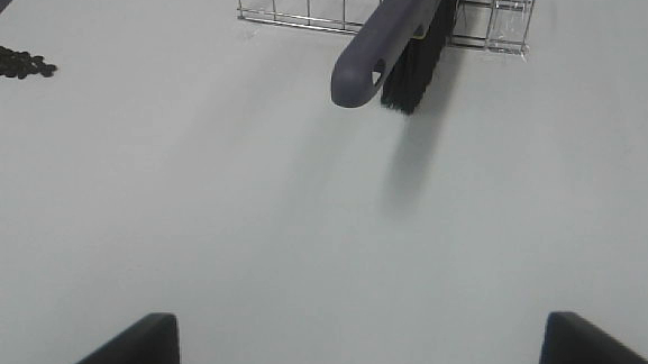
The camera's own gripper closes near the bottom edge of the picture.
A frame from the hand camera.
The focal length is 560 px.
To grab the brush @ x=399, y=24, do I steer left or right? right
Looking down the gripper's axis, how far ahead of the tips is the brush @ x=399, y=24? 27.0 cm
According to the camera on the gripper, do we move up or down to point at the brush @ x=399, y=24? up
